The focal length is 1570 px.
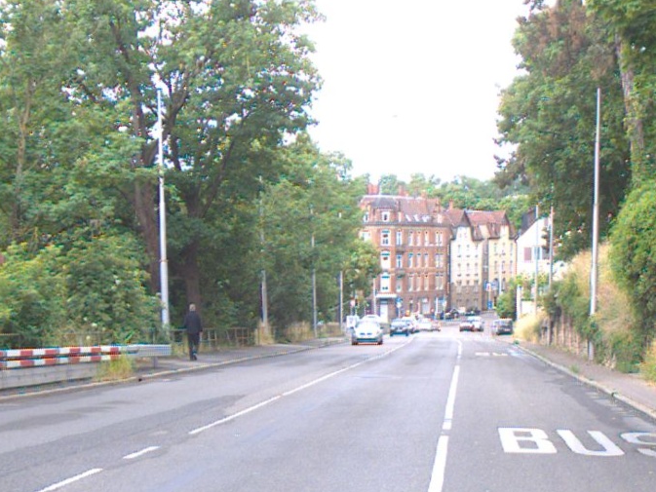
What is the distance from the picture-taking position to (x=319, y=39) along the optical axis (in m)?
66.9

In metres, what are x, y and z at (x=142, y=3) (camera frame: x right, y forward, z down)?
(-6.65, 56.56, -8.30)

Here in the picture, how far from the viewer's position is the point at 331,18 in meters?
65.9

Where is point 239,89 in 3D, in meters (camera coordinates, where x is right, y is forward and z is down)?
(-3.47, 61.68, -5.85)

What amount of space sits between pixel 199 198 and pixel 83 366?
30.9 meters

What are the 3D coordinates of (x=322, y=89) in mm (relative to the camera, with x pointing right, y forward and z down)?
(-235, 63074, -5956)

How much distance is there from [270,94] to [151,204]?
9164 mm

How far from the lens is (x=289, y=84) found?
2463 inches

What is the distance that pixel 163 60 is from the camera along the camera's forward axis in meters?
61.2

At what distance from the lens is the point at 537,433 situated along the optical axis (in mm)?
20920

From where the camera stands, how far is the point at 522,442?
62.8ft

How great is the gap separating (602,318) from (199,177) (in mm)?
19812

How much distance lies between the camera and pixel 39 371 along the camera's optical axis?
104ft

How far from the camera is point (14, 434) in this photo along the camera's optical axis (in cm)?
1959

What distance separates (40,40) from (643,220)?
19093 mm

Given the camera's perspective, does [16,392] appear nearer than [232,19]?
Yes

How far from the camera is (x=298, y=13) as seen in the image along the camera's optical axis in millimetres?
64491

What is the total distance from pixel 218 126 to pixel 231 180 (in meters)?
2.36

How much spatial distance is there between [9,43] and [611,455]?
39.3m
